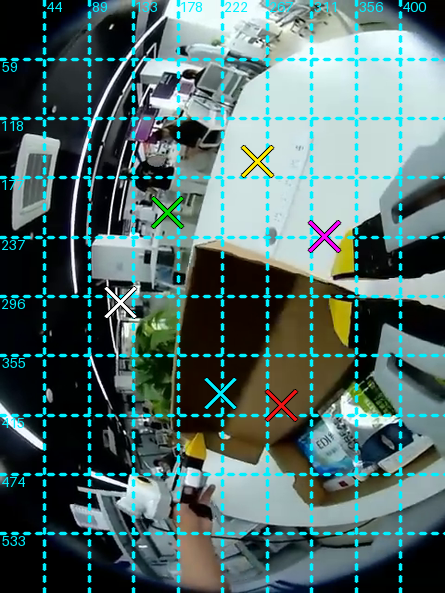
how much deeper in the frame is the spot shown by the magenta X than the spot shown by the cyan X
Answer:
7.3 cm.
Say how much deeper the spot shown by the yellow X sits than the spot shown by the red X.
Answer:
26.3 cm.
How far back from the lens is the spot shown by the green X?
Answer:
295.4 cm.
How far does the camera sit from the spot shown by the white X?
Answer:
548.4 cm.
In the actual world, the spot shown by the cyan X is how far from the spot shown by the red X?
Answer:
7.7 cm.
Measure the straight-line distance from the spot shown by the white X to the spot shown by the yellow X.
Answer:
638.9 cm.
